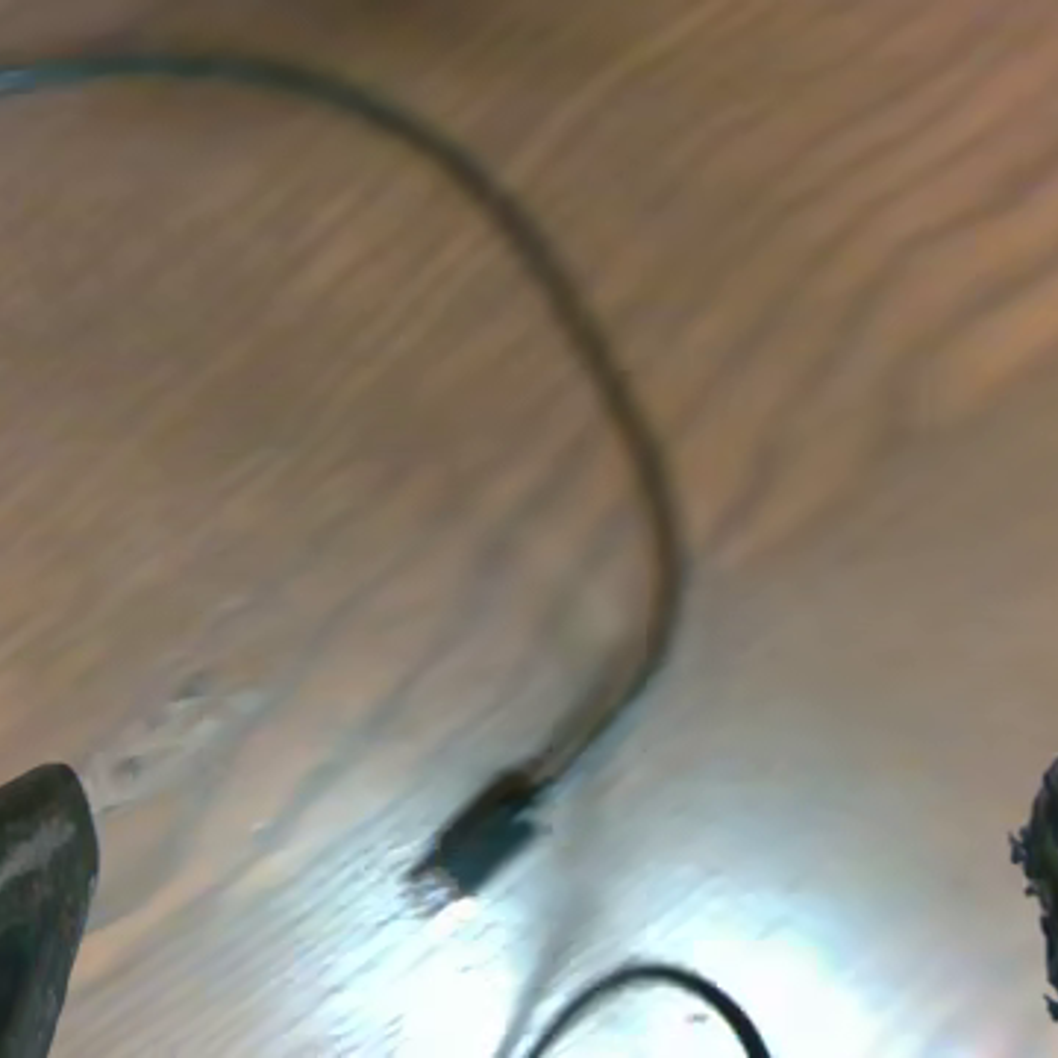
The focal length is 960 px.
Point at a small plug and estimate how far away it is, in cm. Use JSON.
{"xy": [489, 827], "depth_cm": 25.6}
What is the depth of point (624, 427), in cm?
24.8
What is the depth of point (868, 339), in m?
0.250
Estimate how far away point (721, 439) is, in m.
0.250
